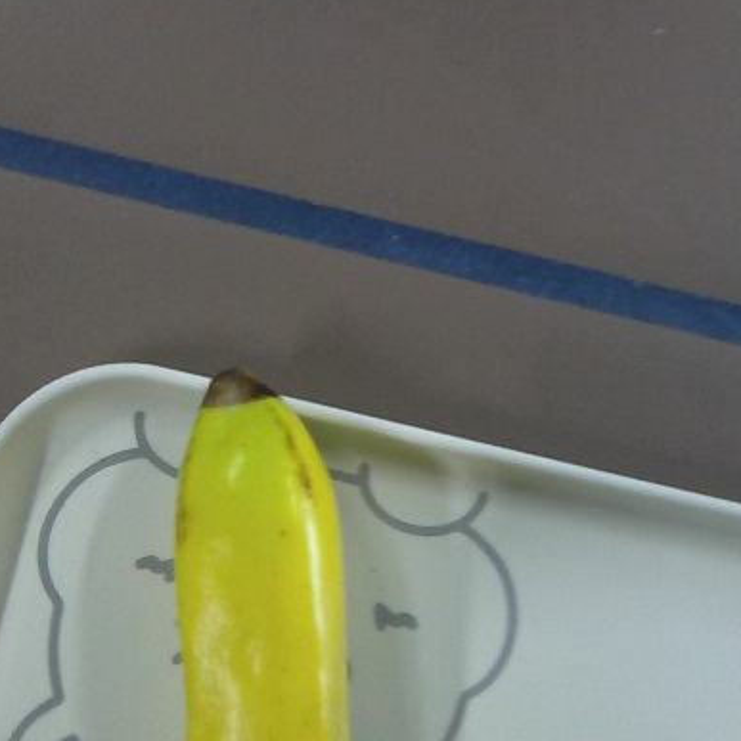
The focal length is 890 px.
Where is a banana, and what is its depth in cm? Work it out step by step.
Location: (259, 535)
Opposite edges: (177, 560), (339, 553)
Size in the image = √((339 − 177)² + (560 − 553)²) = 162 px
Actual size ≈ 3.3 cm
Depth = focal length × actual size ÷ size in the image = 890 × 3.3 ÷ 162 = 18.1 cm
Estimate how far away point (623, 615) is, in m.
0.210
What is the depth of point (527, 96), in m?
0.225
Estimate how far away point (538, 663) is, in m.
0.208
